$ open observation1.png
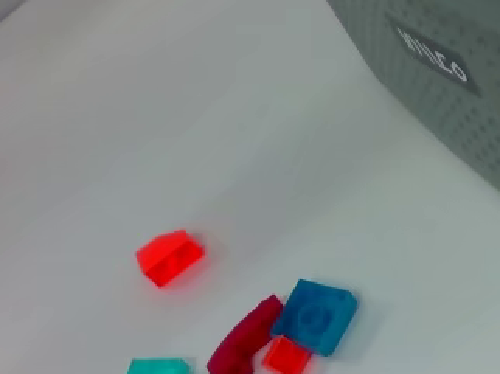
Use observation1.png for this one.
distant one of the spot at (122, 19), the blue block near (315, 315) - the spot at (122, 19)
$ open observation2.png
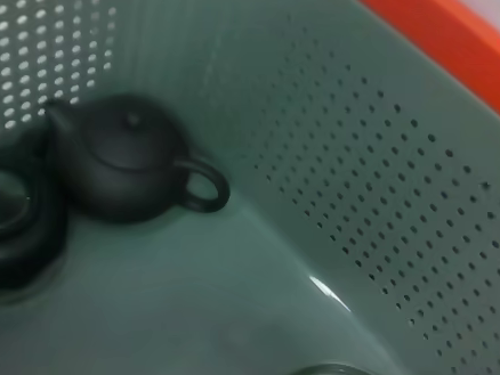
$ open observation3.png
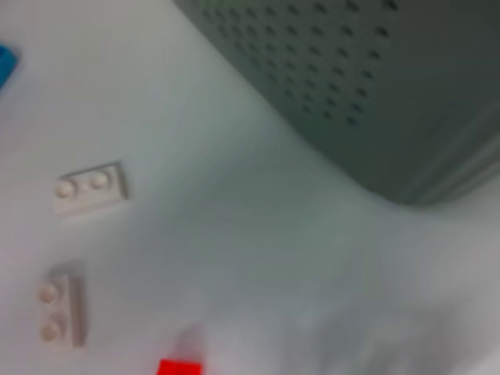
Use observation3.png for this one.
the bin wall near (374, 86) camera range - 5.5 inches
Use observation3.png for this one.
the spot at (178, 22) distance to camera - 10.0 inches
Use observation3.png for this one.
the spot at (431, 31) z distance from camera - 4.1 inches
